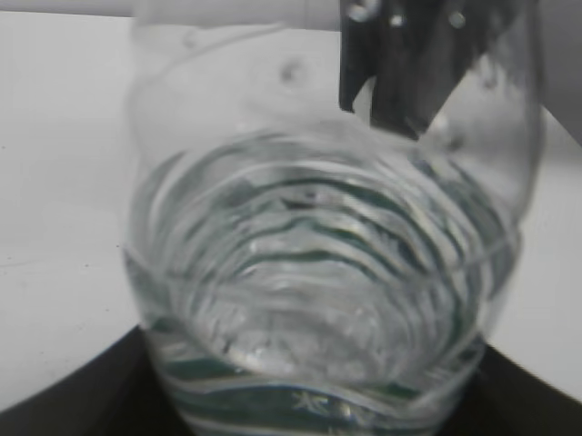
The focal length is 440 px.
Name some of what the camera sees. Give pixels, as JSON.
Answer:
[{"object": "bottle", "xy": [319, 273]}]

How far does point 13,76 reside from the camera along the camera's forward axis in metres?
0.284

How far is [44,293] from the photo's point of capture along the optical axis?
16.1 cm

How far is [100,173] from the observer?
0.722 ft

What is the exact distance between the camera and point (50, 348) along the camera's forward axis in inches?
5.70

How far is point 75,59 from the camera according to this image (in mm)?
311

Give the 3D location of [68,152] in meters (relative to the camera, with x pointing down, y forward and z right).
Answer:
(-0.027, 0.231, -0.116)

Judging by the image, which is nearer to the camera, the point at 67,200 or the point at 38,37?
the point at 67,200

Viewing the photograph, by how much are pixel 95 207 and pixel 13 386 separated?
0.085 meters

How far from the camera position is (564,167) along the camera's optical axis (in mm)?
282

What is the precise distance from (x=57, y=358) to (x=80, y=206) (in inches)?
3.06

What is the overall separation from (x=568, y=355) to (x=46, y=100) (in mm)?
294

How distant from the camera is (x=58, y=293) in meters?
0.162

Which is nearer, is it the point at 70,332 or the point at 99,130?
the point at 70,332

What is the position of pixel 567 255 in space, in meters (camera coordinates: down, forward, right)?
(0.024, 0.215, 0.131)

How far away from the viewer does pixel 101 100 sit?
0.274 m

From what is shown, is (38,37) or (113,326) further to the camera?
(38,37)

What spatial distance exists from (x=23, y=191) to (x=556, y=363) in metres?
0.232
